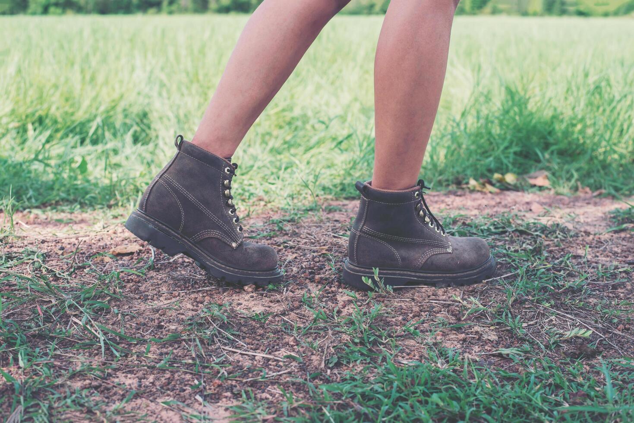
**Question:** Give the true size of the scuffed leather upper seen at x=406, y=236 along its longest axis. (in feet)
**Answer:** 0.8 feet

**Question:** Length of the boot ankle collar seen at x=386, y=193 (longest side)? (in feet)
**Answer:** 0.4 feet

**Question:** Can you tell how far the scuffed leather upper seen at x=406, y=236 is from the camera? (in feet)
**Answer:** 4.8 feet

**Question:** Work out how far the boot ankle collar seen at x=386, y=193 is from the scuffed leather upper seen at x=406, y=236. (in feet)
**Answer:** 0.3 feet

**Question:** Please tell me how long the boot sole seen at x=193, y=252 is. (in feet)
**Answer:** 1.0 feet

